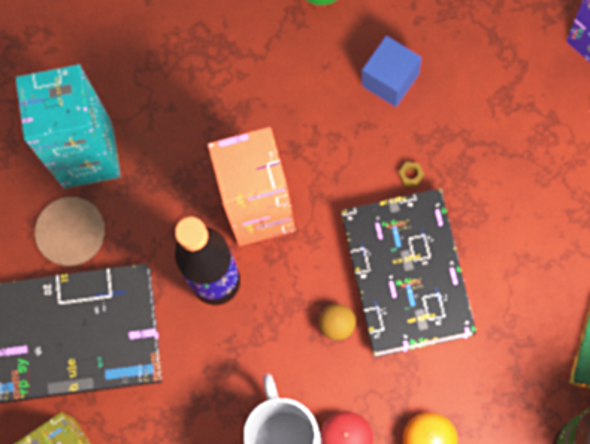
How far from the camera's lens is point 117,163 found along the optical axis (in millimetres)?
1508

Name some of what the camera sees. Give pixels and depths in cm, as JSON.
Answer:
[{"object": "book", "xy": [69, 334], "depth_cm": 144.6}, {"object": "ball", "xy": [336, 322], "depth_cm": 141.3}]

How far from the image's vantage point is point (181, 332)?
4.796 ft

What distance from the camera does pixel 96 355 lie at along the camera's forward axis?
143.8cm

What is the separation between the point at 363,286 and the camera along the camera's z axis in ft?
4.704

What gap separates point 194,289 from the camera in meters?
1.398

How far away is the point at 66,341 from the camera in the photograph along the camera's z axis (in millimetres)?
1444

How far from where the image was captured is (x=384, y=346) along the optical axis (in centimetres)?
141.4
